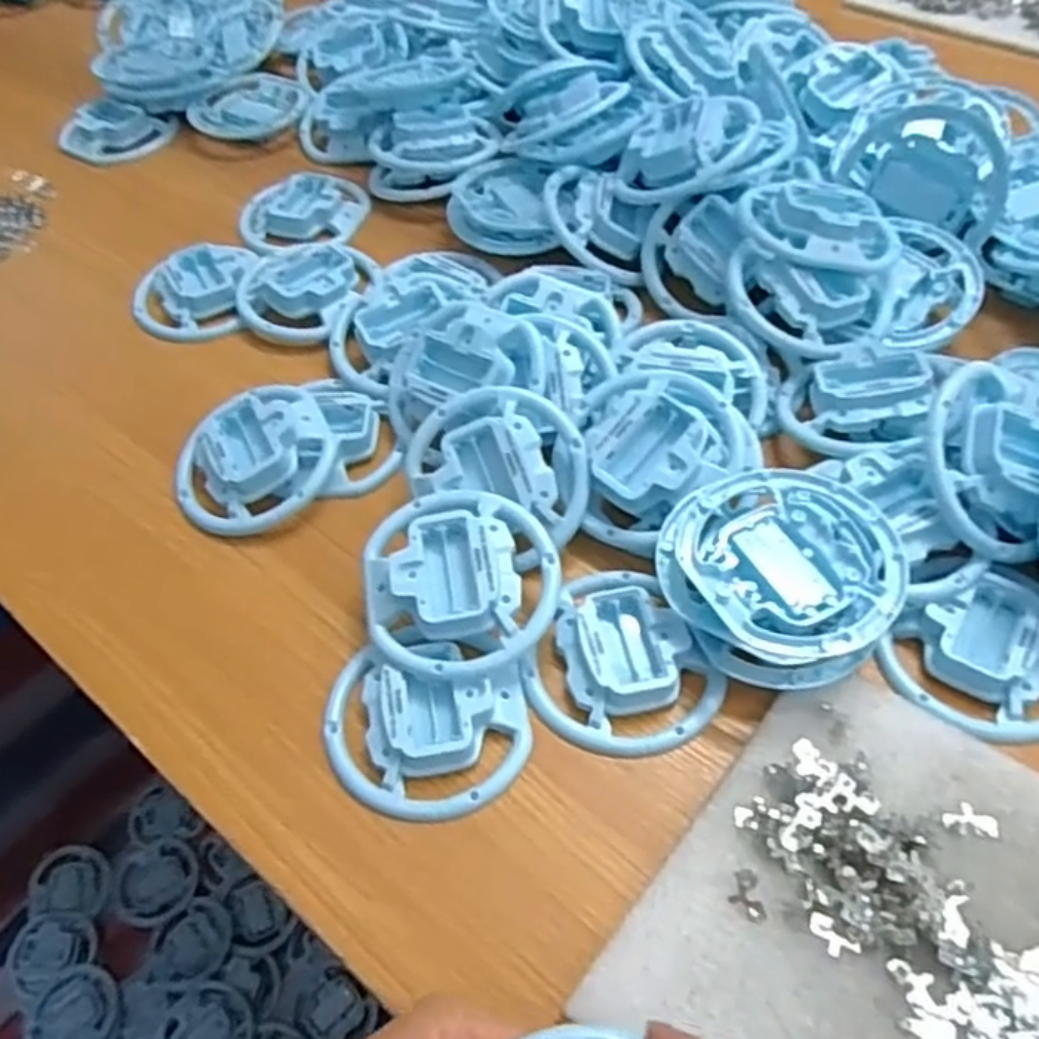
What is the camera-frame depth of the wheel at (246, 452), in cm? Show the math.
Edge pixels: (177, 459), (337, 459)
True size across the view: about 9.6 cm
Apparent size = 337 - 177 = 160 px
Focal length: about 880 px
Depth = focal length * true size / apparent size = 880 * 9.6 / 160 = 52.8 cm
